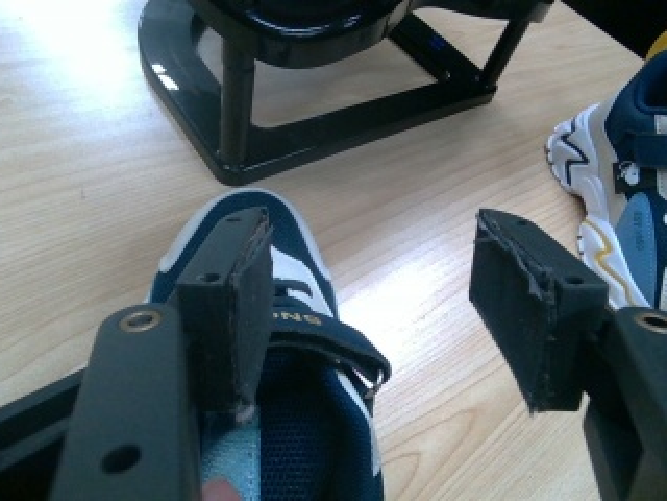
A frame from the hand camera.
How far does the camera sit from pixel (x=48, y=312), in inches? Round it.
8 in
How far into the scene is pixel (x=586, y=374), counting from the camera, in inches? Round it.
3 in
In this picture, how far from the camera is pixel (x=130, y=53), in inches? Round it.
13 in
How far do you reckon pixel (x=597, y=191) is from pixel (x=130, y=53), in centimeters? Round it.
35 cm
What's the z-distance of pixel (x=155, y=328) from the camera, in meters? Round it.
0.07 m
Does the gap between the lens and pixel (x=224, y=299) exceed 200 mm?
No
